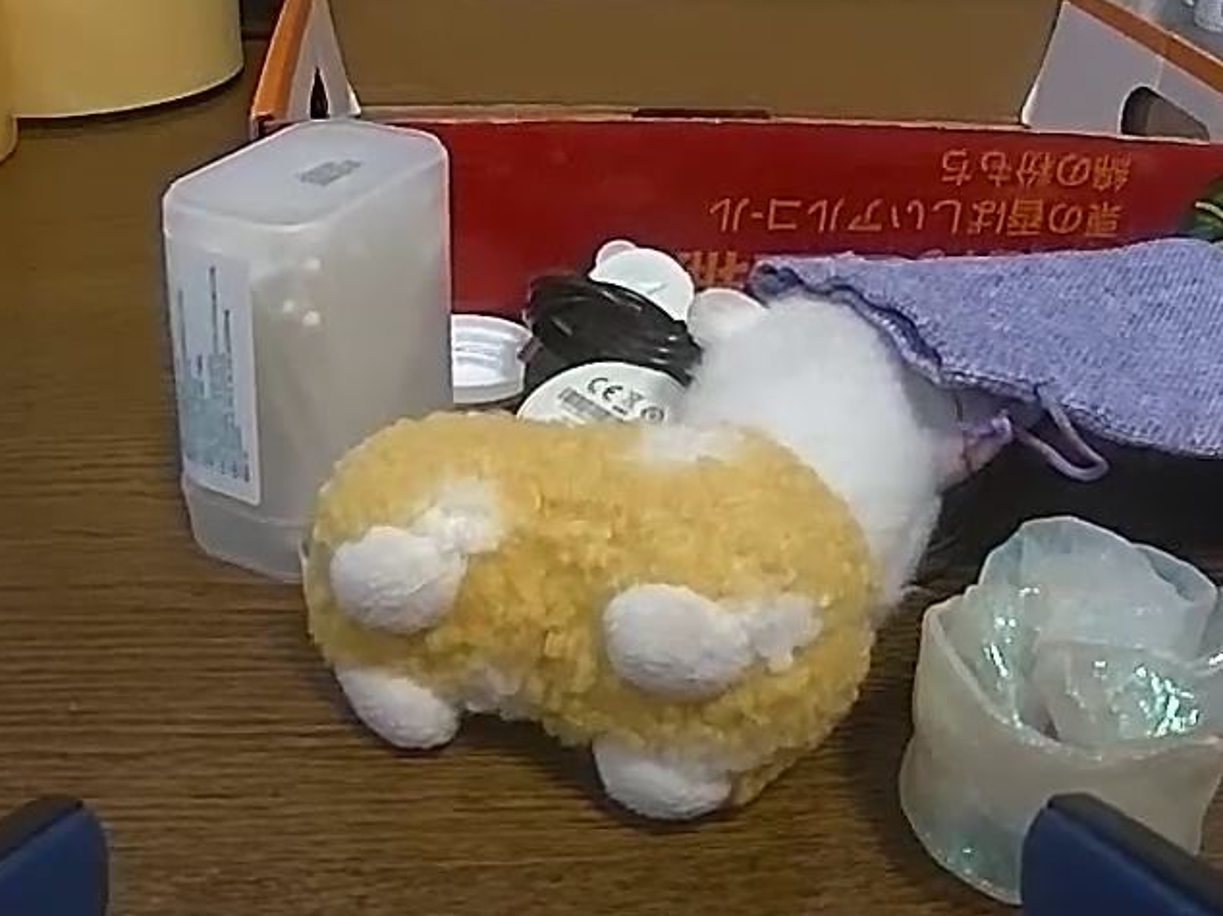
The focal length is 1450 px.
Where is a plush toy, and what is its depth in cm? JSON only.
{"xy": [678, 596], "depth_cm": 21.9}
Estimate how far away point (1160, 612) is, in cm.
20.8
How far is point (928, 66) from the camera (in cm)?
59.4
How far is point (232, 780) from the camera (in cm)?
25.2
